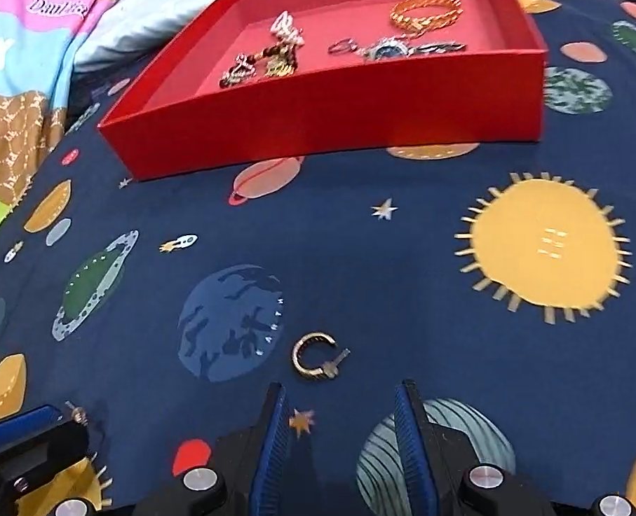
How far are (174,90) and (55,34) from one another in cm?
38.1

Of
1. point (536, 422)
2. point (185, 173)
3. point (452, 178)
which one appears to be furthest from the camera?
point (185, 173)

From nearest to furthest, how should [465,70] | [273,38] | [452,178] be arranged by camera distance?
[465,70]
[452,178]
[273,38]

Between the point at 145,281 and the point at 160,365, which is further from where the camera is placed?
the point at 145,281

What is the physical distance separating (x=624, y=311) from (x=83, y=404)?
23.2 cm

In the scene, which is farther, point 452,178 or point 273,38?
point 273,38

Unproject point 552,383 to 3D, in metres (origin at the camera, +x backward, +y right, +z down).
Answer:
(-0.122, 0.076, 0.040)

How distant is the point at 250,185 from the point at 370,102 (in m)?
0.075

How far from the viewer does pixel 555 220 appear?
15.7 cm

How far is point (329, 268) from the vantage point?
17.8 cm

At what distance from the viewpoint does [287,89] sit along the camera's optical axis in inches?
7.53

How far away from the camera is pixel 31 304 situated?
0.762 feet

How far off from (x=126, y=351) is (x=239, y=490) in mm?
132

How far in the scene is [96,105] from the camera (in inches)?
16.29

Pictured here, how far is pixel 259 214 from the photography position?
20.9cm

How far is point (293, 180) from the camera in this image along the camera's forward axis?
21.6 centimetres

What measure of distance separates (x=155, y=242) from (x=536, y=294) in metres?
0.186

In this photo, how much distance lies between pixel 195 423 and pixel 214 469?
7.6 cm

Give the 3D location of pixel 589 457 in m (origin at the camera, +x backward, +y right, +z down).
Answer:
(-0.104, 0.083, 0.060)

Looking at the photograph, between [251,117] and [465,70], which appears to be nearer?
[465,70]

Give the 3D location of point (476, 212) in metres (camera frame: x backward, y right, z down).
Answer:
(-0.172, 0.065, -0.020)

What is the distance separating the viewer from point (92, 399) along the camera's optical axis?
0.175 meters

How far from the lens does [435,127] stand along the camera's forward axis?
0.638ft
